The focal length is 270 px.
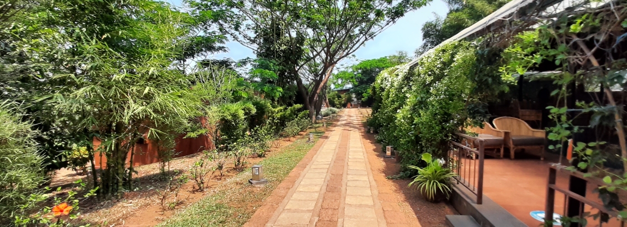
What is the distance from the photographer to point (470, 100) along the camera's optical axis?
11.6 ft

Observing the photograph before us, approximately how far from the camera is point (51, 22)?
10.7 ft

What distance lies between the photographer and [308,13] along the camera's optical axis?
38.6ft

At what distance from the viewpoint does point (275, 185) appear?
14.9ft

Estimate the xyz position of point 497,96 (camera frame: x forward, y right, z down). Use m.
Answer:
(3.56, 2.43, -0.22)

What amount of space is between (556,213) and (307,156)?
16.0ft

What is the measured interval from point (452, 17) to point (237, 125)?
16.0 meters

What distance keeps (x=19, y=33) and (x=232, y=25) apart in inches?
409

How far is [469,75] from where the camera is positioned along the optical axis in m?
3.18

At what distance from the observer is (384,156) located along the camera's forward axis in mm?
6953

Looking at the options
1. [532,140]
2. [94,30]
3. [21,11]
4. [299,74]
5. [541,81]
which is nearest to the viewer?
[21,11]

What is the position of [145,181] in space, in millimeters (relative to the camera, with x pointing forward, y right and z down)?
(4723, -2937, 1196)

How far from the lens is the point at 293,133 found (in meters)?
10.8

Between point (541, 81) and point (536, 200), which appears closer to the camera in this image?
point (536, 200)

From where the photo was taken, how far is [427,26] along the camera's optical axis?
2052 cm

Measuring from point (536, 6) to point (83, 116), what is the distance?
474 cm

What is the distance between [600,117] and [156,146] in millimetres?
5577

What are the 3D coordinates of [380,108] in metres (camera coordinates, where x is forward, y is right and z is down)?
(9.31, 2.33, -0.18)

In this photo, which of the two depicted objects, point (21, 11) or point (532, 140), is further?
point (532, 140)

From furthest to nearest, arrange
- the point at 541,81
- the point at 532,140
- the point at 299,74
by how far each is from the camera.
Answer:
the point at 299,74, the point at 541,81, the point at 532,140

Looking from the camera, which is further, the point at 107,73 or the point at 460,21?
the point at 460,21

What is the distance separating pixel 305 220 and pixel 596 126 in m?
2.66

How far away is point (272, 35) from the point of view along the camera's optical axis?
40.3 ft
